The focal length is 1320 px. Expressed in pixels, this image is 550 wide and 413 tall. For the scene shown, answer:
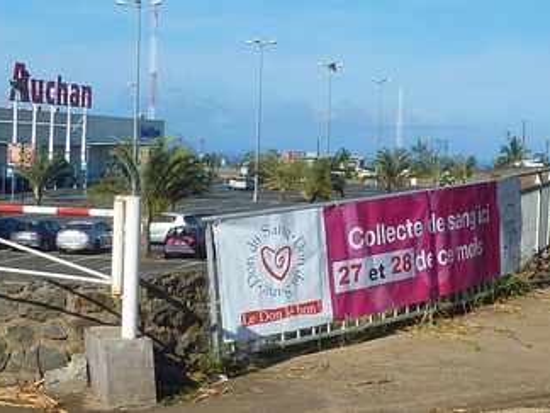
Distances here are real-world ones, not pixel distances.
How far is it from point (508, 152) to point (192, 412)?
65916mm

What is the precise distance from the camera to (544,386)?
852 centimetres

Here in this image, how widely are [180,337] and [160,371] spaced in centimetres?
50

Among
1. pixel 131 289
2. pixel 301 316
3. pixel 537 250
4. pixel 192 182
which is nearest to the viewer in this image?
pixel 131 289

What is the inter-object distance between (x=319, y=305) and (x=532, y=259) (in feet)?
20.6

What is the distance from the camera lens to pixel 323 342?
955 centimetres

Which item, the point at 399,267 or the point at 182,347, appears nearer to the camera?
the point at 182,347

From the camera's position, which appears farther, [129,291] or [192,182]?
[192,182]

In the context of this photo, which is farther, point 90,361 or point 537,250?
point 537,250

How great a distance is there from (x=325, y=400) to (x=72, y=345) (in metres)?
1.60

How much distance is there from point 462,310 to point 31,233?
16800 mm

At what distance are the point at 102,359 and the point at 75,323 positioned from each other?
71 centimetres

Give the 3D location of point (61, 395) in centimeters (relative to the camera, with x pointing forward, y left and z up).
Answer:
(795, 128, -113)

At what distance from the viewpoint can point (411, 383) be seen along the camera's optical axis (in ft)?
27.6

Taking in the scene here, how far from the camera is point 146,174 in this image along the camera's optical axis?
4254cm

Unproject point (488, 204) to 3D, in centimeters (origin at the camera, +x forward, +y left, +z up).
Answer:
(1244, -200, 2)

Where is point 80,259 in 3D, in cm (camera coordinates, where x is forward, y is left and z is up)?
(1331, 196, -53)

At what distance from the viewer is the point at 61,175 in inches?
2650

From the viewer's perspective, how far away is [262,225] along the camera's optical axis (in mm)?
8750

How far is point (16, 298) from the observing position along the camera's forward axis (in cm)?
808

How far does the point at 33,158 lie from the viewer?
165ft

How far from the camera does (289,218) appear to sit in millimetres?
8946

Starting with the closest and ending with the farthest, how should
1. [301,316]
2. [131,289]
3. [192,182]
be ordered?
[131,289], [301,316], [192,182]
